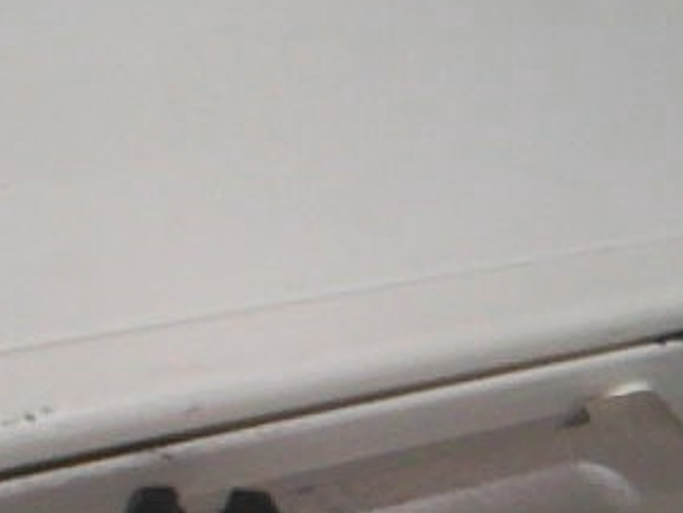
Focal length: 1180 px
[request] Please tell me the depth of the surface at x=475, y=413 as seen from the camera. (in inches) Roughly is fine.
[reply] Close to 6 in.
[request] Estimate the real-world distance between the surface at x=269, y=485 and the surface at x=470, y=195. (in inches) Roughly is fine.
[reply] Roughly 2 in in a straight line.
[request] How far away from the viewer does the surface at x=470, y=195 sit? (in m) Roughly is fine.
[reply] Its depth is about 0.17 m.
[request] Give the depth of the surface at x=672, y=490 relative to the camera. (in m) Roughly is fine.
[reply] 0.16 m from the camera.
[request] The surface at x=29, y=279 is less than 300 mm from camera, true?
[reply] Yep.
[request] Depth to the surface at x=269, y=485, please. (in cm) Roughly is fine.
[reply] Close to 14 cm.
